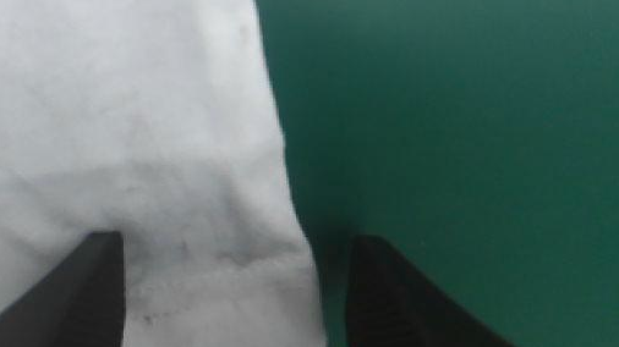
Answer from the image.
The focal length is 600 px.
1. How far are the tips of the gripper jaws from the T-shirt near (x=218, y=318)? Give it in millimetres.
11 mm
